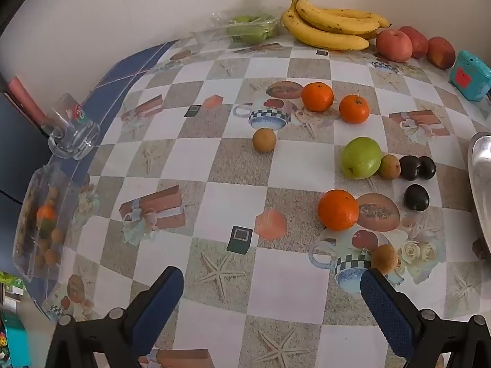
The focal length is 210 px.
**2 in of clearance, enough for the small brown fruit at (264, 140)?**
Yes.

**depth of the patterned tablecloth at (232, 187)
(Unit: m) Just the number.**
0.219

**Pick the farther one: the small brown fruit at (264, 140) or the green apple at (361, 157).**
small brown fruit

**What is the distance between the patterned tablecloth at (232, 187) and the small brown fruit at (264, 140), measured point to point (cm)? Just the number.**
5.9

